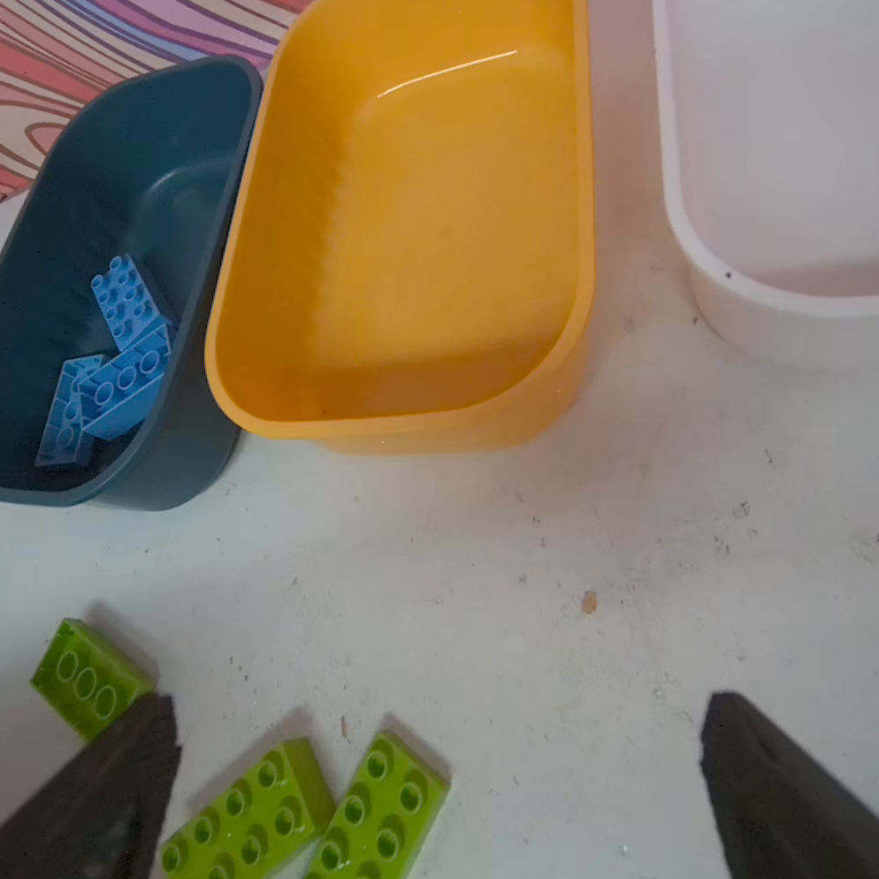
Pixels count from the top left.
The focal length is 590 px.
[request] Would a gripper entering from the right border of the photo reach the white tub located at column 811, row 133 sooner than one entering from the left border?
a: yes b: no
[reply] a
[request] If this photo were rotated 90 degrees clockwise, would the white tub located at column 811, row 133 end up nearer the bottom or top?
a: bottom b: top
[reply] a
